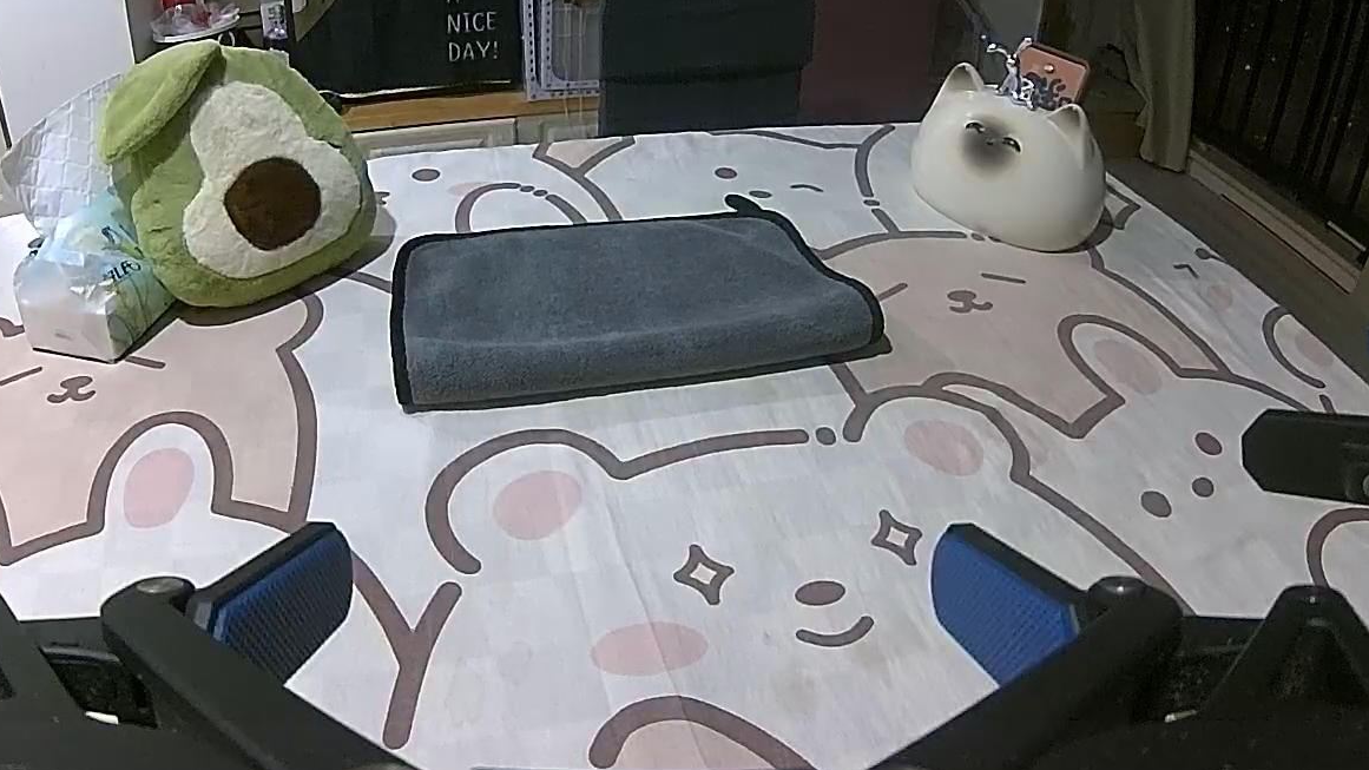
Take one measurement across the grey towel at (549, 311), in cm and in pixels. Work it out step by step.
Real size ≈ 29.7 cm
Endpoints: (391, 331), (843, 274)
Apparent size = √((843 − 391)² + (331 − 274)²) = 456 px
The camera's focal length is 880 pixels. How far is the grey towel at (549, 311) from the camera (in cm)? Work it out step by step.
Distance from the camera = focal length × real size / apparent size = 880 × 29.7 / 456 = 57.3 cm
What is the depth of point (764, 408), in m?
0.50
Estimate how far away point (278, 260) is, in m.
0.55
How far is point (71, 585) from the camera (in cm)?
35.9
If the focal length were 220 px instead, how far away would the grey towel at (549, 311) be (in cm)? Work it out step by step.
Distance from the camera = focal length × real size / apparent size = 220 × 29.7 / 456 = 14.3 cm
